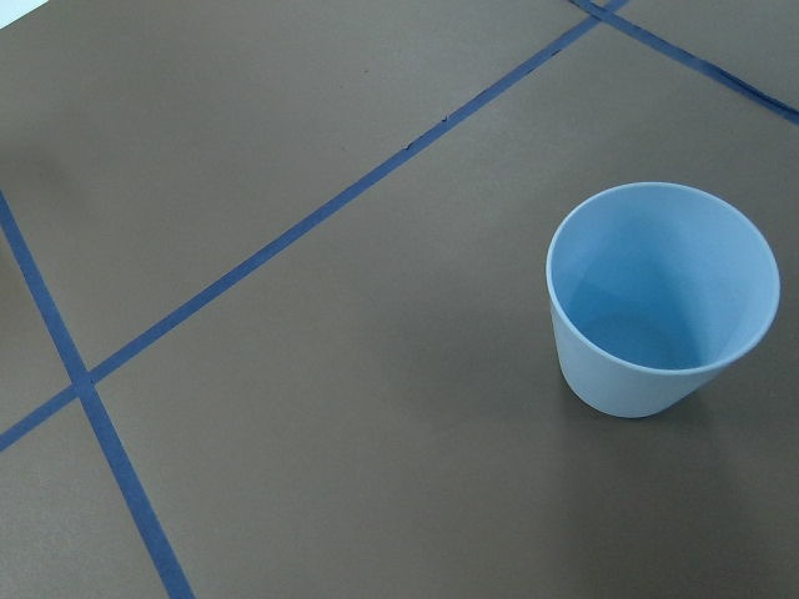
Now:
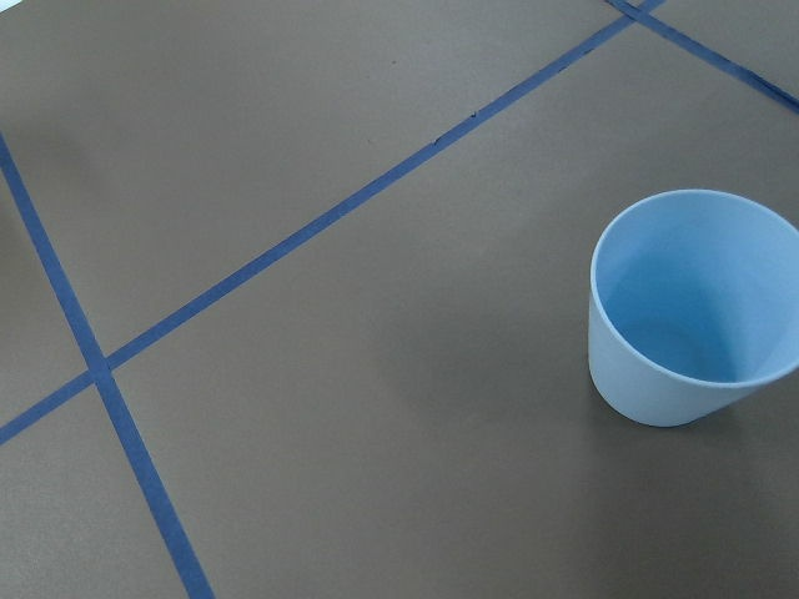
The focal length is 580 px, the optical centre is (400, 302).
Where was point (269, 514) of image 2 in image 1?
[249, 519]
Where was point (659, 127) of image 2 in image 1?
[626, 124]
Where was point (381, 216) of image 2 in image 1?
[355, 222]
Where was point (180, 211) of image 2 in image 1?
[159, 225]
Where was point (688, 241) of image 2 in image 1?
[646, 233]
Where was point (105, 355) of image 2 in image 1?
[88, 368]
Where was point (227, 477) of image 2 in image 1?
[209, 484]
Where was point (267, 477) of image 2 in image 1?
[248, 482]
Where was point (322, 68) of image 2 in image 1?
[296, 79]
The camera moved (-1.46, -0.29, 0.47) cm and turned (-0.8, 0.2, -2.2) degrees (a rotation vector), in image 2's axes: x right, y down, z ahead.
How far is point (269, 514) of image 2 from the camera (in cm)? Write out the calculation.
Same point in image 1: (249, 519)
Lens distortion: small
With the camera's turn undone = (249, 519) rotated by (0.8, -0.2, 2.2) degrees = (240, 504)
Disparity in x = 240 - 269 = -29 px
Pixels from centre = 240 - 400 = -160 px
Depth = (focal length * move right - pixels from centre * move ahead) / disparity = (580 * (-1.46) - (-160) * 0.47) / (-29) = (-846.8 - (-75.2)) / (-29) = -771.6 / (-29) = 26.6 cm
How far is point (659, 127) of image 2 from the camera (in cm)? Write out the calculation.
Same point in image 1: (626, 124)
Lens distortion: small
With the camera's turn undone = (626, 124) rotated by (0.8, -0.2, 2.2) degrees = (631, 124)
Disparity in x = 631 - 659 = -28 px
Pixels from centre = 631 - 400 = 231 px
Depth = (focal length * move right - pixels from centre * move ahead) / disparity = (580 * (-1.46) - 231 * 0.47) / (-28) = (-846.8 - 108.57) / (-28) = -955.37 / (-28) = 34.1 cm
